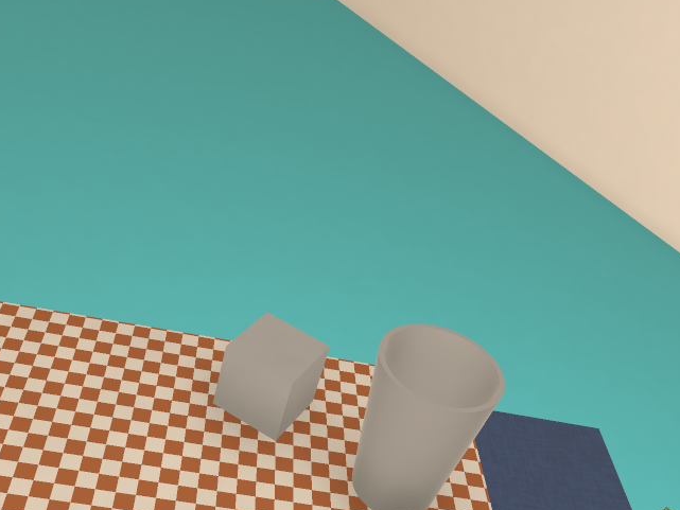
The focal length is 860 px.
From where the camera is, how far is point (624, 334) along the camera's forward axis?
8.137 feet

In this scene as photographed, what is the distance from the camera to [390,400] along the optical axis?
0.444m

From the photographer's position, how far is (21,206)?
2.258 m

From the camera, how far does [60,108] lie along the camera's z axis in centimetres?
276.9

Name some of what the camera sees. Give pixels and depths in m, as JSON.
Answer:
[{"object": "block", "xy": [269, 374], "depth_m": 0.495}]

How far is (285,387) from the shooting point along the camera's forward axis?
0.493 m

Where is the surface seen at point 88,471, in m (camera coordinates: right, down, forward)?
(-0.136, 0.117, 0.459)

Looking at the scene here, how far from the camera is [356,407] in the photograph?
0.557 metres

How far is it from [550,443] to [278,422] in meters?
0.190

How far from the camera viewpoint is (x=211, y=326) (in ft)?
6.711

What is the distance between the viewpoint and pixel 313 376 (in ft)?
1.721

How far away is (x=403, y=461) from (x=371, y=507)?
0.048m

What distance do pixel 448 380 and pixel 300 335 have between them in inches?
3.72

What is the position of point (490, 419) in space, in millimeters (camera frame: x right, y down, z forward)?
(100, 110, 582)

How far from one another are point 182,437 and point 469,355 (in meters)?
0.171
